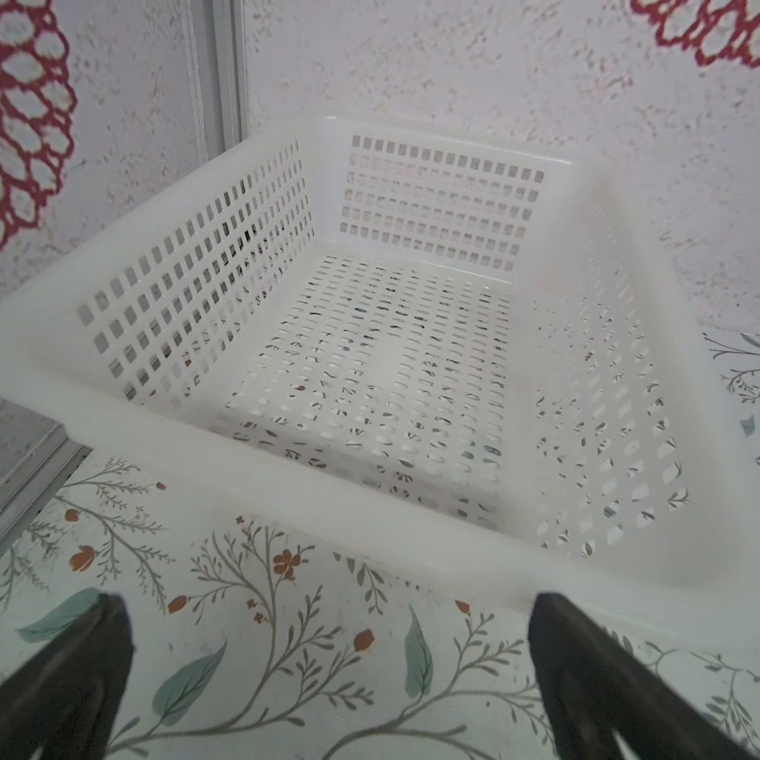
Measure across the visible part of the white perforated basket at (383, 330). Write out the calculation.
Actual span ≈ 26.4 cm
Opposite edges: (107, 228), (747, 461)
Span in the image = √((747 - 107)² + (461 - 228)²) = 681 px
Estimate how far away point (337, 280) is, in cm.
37.3
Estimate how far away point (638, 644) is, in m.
0.193
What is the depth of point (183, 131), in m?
0.383
